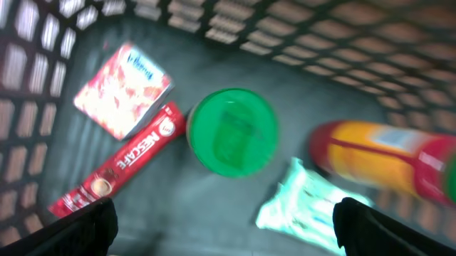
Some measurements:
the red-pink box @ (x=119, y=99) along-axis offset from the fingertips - 12.4 cm
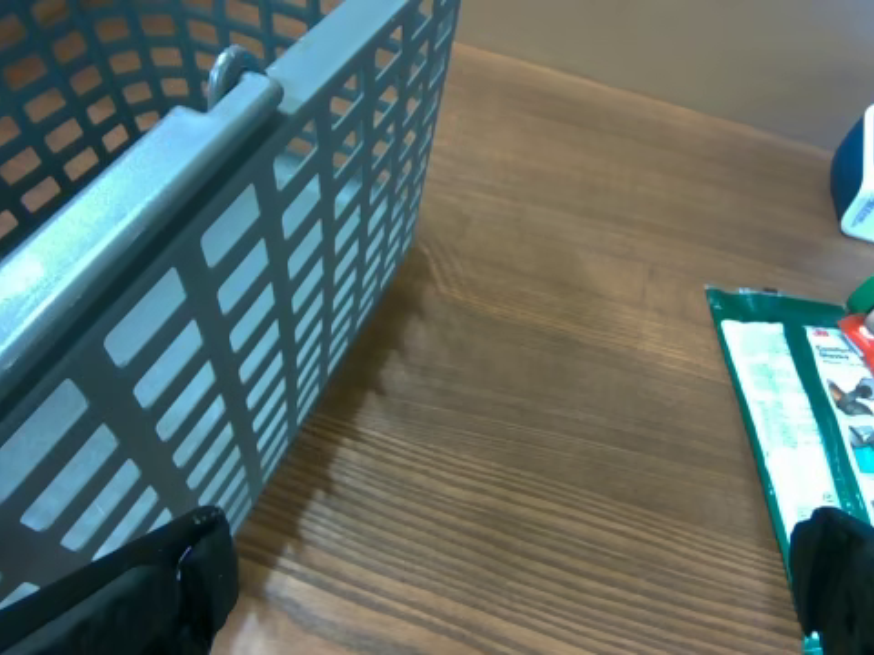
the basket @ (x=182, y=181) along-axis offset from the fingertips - 5.0 cm
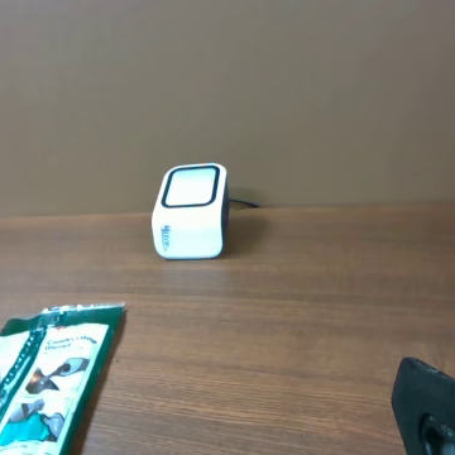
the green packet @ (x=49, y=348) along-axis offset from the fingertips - 22.4 cm
